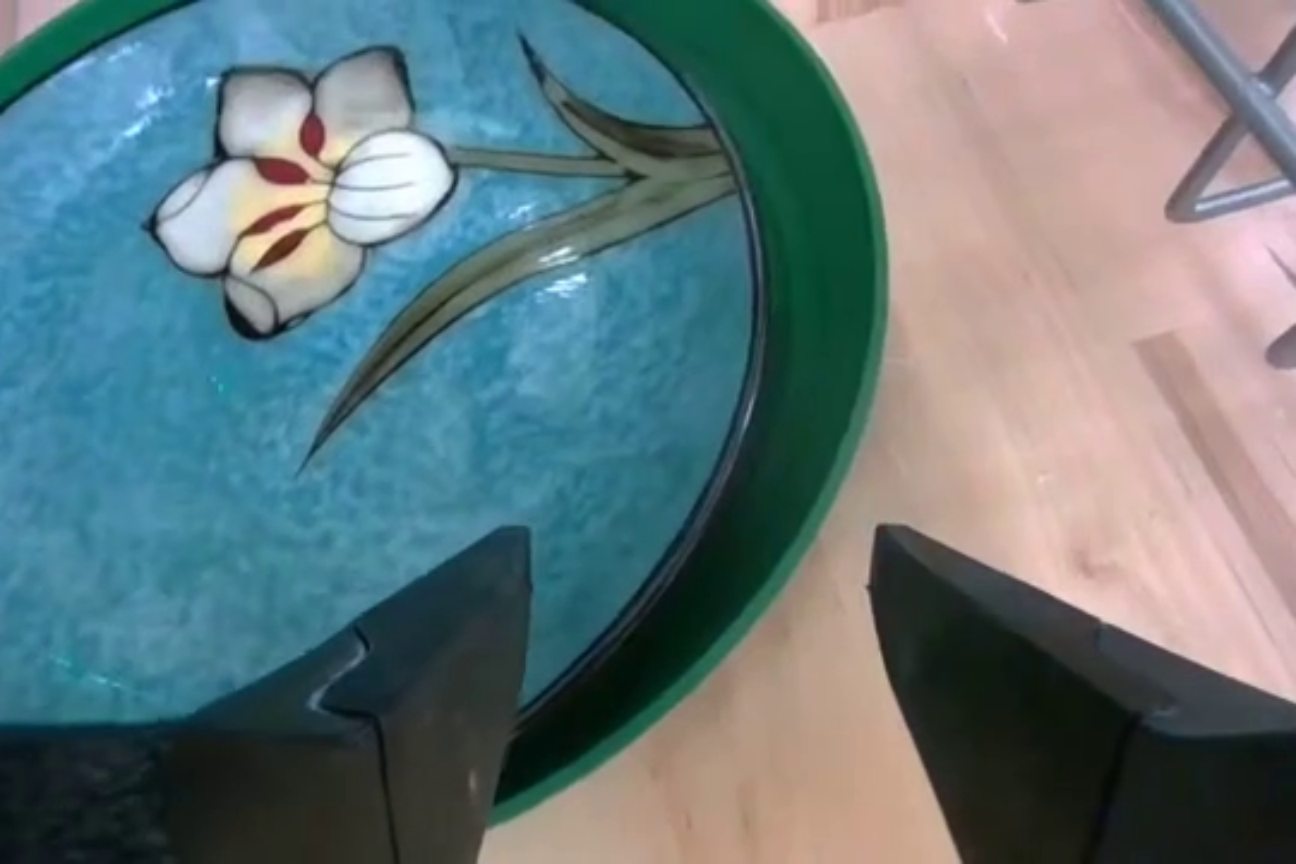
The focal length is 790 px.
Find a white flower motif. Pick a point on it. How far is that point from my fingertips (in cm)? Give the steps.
Where the fingertips would meet: pixel (730, 558), depth ≈ 10.9 cm
White flower motif: pixel (330, 178), depth ≈ 19.8 cm
Ahead = object depth - fingertip depth = 19.8 - 10.9 = 8.9 cm
Right of the fingertips ≈ -9.3 cm
Down from the fingertips ≈ -8.1 cm
Total distance = sqrt(ahead^2 + right^2 + down^2) = sqrt(8.9^2 + (-9.3)^2 + (-8.1)^2) = 15.2 cm
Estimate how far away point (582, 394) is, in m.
0.17
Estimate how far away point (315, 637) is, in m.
0.15
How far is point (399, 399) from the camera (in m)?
0.17
